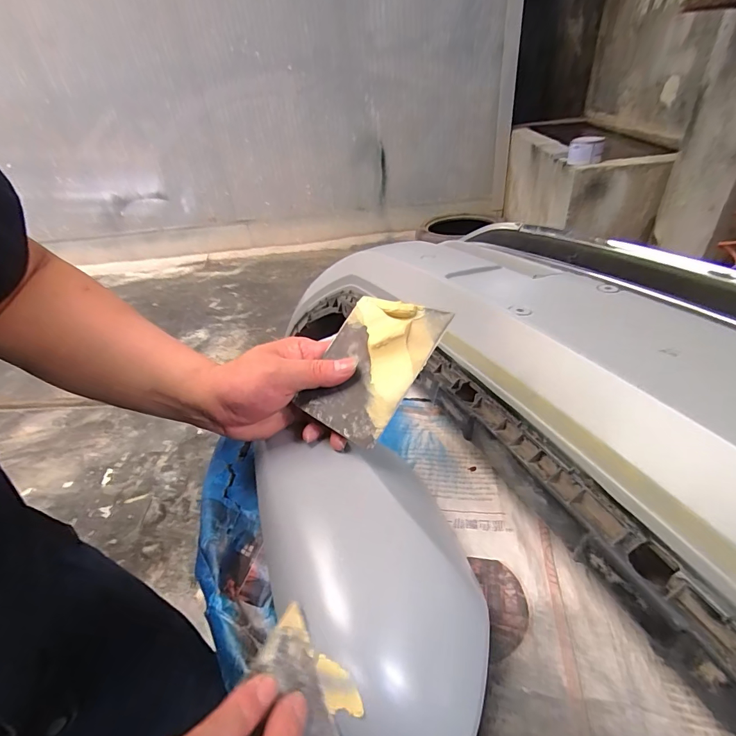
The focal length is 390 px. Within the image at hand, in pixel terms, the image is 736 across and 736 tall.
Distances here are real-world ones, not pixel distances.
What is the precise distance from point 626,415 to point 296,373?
22.5 cm

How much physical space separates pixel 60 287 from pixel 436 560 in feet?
1.159

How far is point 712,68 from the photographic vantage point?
174.0 cm

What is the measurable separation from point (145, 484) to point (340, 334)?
1594 millimetres

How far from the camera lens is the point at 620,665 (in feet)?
0.714

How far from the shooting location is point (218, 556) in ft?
0.897

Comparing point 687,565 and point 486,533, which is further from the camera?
point 486,533

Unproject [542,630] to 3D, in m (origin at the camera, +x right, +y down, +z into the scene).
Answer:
(0.109, 0.164, 0.242)

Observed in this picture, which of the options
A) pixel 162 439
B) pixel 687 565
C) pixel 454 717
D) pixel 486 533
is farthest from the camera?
pixel 162 439

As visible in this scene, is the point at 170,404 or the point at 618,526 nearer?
the point at 618,526

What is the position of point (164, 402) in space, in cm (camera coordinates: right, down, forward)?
(-16.3, 2.8, 31.1)

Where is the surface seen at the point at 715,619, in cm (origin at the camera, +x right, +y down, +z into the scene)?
(17.5, 12.7, 19.5)

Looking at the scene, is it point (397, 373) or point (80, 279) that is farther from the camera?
point (80, 279)

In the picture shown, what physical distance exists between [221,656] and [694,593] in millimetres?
263

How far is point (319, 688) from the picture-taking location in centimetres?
18.0

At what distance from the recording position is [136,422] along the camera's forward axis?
1843mm

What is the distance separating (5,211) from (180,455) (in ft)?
5.027

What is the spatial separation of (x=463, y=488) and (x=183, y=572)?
3.991ft

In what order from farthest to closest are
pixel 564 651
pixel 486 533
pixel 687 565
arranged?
pixel 486 533 > pixel 564 651 > pixel 687 565

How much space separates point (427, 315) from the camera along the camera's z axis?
0.302 m

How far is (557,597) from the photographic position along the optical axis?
260 millimetres

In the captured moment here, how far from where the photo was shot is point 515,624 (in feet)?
0.807

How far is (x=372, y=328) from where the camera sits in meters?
0.307
